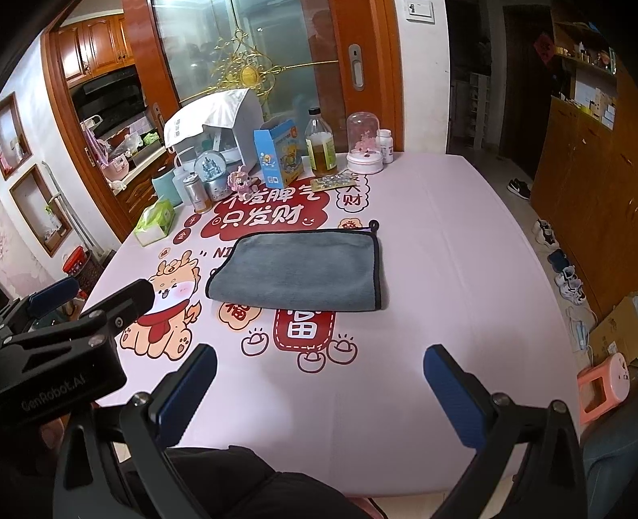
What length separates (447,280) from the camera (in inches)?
14.82

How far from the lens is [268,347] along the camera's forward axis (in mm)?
344

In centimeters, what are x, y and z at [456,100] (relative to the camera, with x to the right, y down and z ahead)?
(165.7, -196.0, 218.4)

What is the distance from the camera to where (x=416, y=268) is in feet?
1.329

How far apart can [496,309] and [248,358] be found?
0.402 meters

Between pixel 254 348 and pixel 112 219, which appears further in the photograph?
pixel 112 219

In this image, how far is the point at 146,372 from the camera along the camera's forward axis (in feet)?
1.071

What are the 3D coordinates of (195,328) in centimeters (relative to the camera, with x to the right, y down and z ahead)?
(-21.9, 12.0, 38.4)

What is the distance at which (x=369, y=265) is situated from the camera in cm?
40.5

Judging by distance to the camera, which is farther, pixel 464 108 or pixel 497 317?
pixel 464 108

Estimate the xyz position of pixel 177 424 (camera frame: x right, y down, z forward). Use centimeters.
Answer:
(-5.2, 5.9, 6.3)

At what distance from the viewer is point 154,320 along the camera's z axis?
16.01 inches

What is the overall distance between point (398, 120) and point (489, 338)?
703 millimetres

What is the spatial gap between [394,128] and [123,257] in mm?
964

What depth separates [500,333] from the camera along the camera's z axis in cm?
29.1

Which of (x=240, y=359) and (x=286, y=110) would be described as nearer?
(x=240, y=359)

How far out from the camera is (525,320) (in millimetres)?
292

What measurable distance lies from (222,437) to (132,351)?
0.271 metres

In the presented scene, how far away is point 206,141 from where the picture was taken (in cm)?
66.8

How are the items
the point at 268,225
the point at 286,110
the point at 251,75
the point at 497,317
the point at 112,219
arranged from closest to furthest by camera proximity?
the point at 497,317 < the point at 268,225 < the point at 251,75 < the point at 286,110 < the point at 112,219

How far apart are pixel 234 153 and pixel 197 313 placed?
0.515m

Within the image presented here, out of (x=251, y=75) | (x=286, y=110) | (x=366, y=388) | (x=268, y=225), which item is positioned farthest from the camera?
(x=286, y=110)

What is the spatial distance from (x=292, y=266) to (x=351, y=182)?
32.3cm
